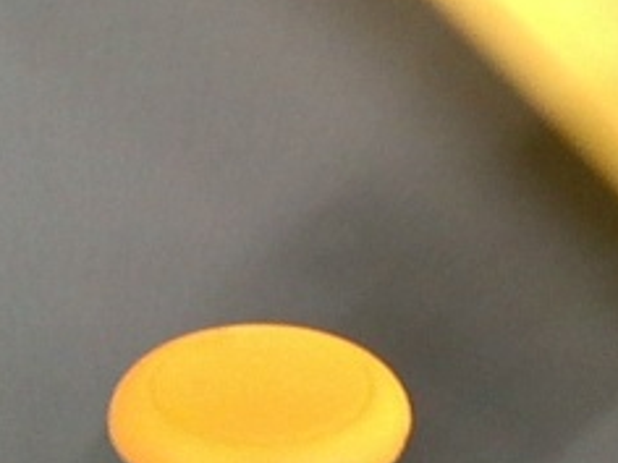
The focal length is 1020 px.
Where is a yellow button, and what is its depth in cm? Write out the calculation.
Pixel: (247, 417)
Opposite edges: (108, 419), (409, 419)
Size in pixels = 409 - 108 = 301 px
Actual size ≈ 3.7 cm
Depth = focal length * actual size / size in pixels = 1020 * 3.7 / 301 = 12.5 cm
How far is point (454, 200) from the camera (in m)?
0.195
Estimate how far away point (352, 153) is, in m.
0.190
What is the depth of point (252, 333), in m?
0.139
